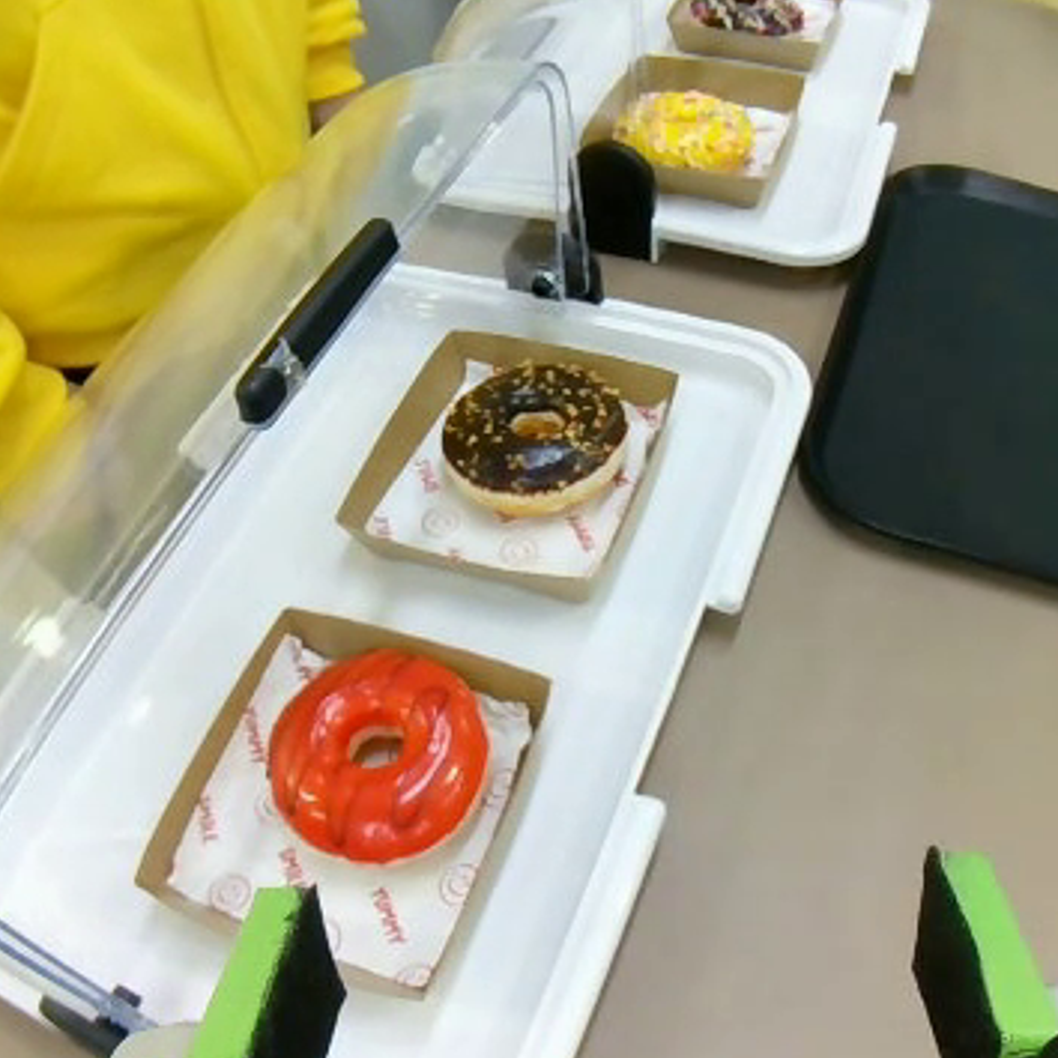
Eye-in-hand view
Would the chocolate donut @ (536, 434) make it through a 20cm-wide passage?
Yep
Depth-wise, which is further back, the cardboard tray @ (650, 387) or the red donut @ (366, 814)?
The cardboard tray
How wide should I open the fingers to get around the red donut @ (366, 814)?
Around 8.9cm
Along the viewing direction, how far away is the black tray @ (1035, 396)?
Around 56.6cm
